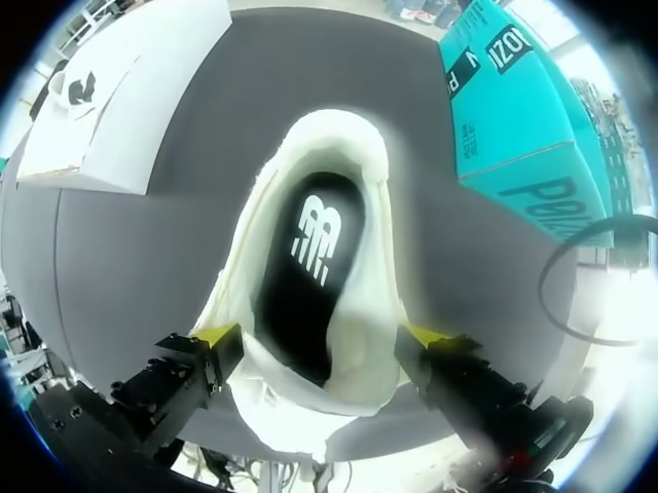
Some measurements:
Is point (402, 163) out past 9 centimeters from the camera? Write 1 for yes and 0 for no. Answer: 1
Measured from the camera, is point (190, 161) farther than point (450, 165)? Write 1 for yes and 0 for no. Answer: 0
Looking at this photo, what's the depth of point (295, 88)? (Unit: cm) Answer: Roughly 18.3 centimeters.
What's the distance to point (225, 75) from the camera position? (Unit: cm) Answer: Roughly 17.3 centimeters.
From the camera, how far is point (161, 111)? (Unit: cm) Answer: Roughly 14.7 centimeters.
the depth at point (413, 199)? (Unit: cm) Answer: Roughly 20.0 centimeters.
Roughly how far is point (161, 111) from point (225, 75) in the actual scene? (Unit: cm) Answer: Roughly 8.4 centimeters.
